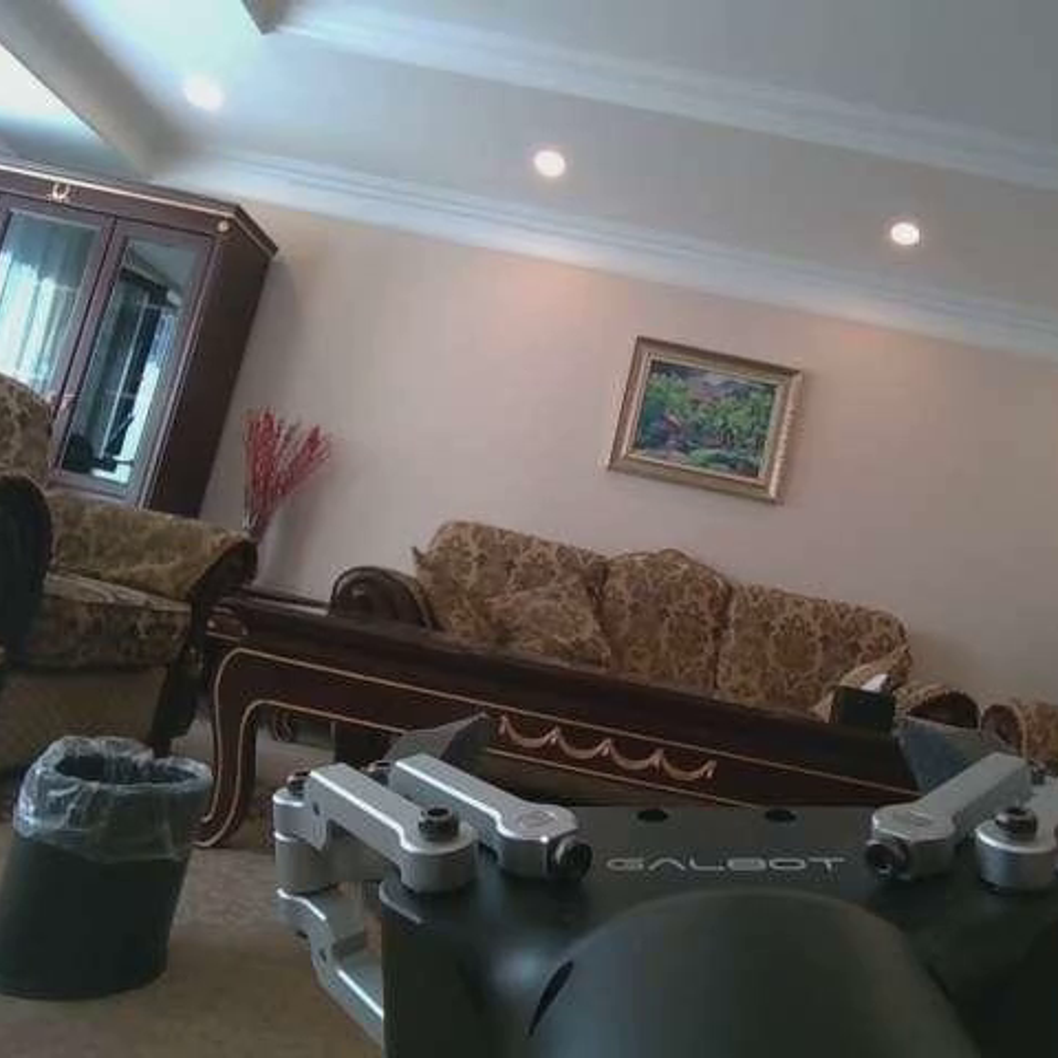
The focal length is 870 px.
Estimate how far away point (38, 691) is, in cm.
188.4
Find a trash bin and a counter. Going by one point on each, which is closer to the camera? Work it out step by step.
Trash bin: pixel (87, 860), depth ≈ 109.4 cm
Counter: pixel (552, 717), depth ≈ 180.6 cm
Depths: 109.4 < 180.6
Closer to the camera: trash bin
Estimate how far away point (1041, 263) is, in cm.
370.8
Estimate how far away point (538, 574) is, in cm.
361.5
